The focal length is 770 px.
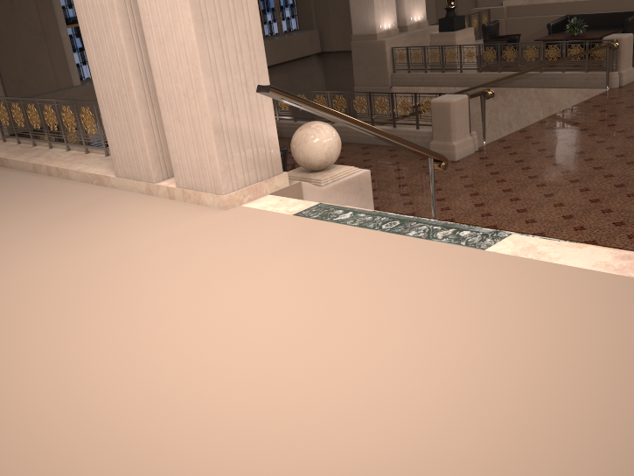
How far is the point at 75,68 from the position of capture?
19569 mm

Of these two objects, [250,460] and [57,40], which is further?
[57,40]

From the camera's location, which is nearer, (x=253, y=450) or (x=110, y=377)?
(x=253, y=450)

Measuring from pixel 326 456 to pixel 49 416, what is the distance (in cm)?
148

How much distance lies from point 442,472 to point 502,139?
9261 millimetres

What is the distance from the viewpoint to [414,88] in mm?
16825

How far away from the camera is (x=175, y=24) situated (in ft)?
20.6

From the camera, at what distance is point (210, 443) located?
3.28m

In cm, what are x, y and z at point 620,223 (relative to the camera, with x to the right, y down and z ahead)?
(300, -13, 780)

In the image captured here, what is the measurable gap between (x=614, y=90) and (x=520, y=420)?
1180cm

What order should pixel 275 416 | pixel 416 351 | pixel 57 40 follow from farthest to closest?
pixel 57 40, pixel 416 351, pixel 275 416

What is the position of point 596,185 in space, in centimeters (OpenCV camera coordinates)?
(318, -58, 900)

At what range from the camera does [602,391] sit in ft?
10.8

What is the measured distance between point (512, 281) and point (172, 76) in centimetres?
349

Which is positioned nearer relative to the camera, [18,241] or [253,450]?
[253,450]

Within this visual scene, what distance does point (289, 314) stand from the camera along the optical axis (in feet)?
14.6

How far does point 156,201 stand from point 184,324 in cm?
289

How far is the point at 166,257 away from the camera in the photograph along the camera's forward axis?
18.6 feet

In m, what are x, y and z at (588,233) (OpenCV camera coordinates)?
(2.65, -0.04, 7.67)

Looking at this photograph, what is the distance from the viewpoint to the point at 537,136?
453 inches

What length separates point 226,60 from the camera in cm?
643

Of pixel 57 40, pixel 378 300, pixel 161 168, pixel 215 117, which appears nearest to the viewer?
pixel 378 300

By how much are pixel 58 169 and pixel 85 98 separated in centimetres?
1144
